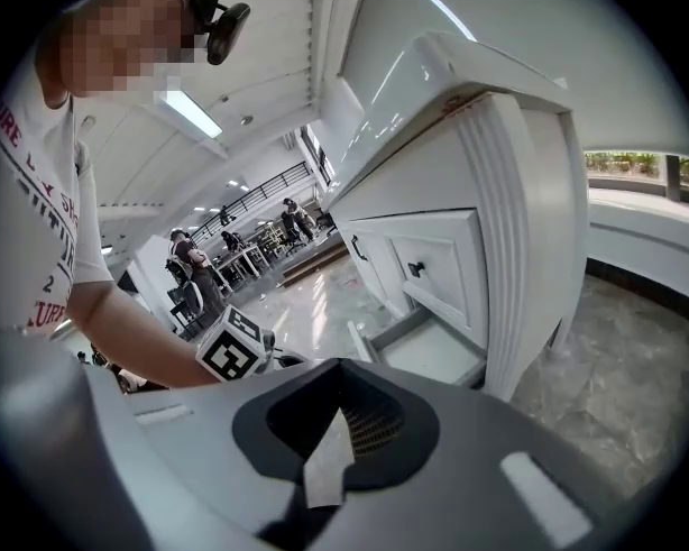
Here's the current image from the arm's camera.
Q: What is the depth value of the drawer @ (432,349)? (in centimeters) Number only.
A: 41.2
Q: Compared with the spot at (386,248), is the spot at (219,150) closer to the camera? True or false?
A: False.
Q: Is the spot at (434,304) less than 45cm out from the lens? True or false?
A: True.
